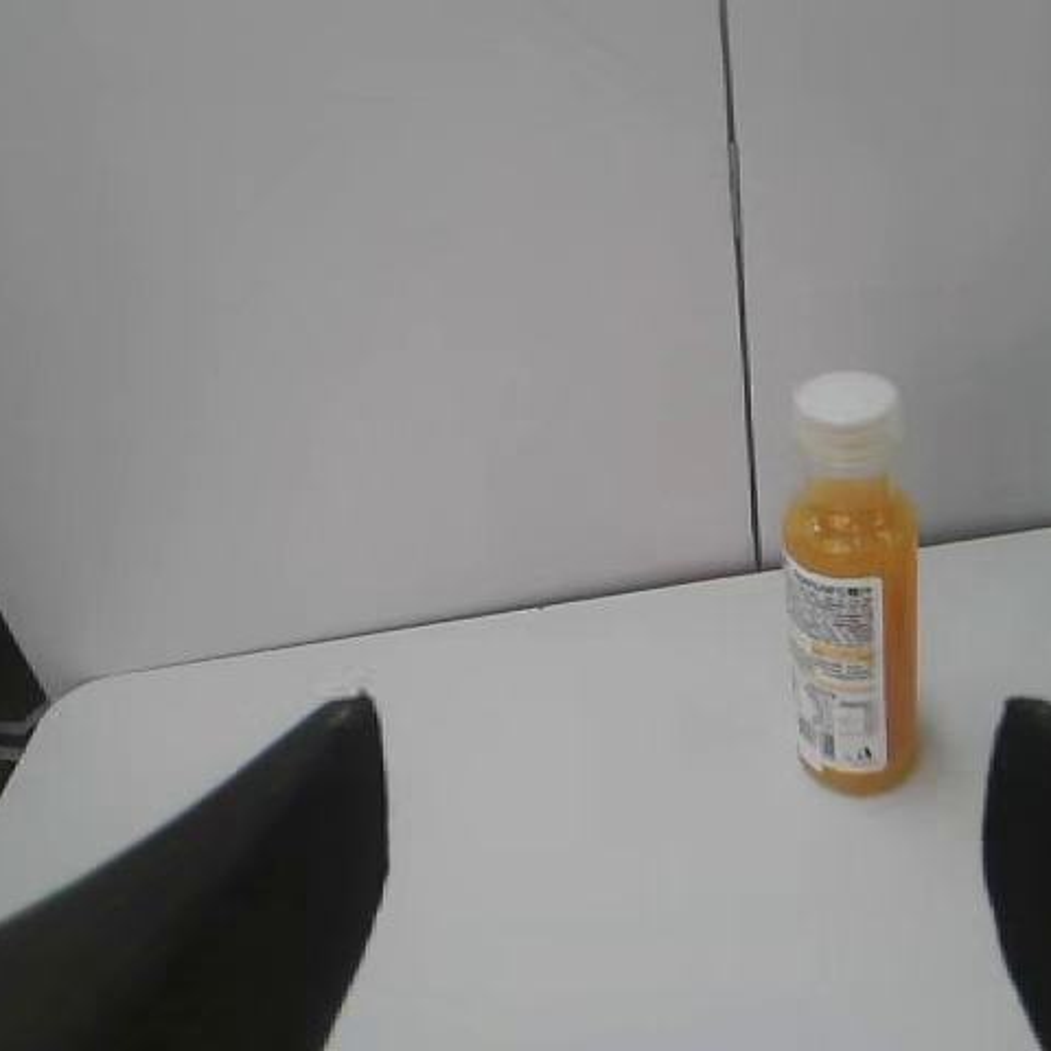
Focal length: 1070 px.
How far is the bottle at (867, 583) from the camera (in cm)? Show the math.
True span ≈ 5.0 cm
Endpoints: (787, 583), (916, 583)
Apparent span = 916 - 787 = 129 px
Depth = focal length · true span / apparent span = 1070 · 5.0 / 129 = 41.5 cm
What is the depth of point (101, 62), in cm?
43.1
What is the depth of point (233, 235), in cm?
47.4
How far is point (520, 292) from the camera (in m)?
0.509
